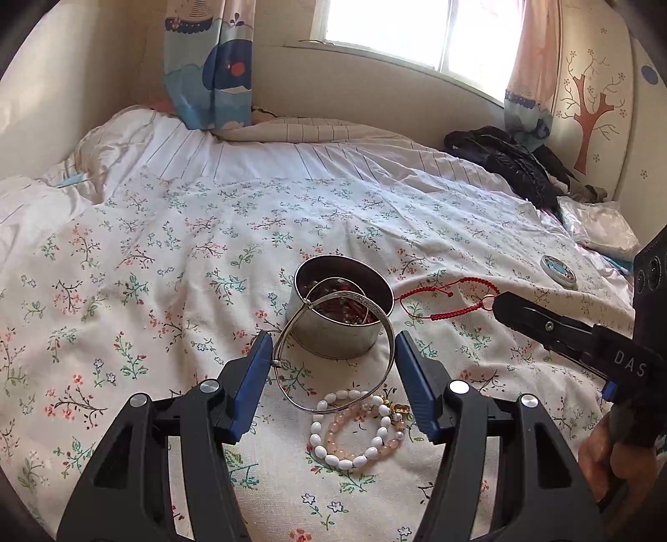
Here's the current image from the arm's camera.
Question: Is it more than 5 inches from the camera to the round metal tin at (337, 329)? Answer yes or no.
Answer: yes

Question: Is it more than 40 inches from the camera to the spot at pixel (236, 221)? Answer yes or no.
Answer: no

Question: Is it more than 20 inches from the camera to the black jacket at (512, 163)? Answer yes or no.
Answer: yes

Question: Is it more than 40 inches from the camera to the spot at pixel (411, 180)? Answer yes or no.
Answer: no

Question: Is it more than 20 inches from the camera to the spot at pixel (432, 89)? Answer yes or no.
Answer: yes

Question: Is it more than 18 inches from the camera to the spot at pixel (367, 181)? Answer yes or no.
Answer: yes

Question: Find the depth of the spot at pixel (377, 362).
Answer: 9.1 inches

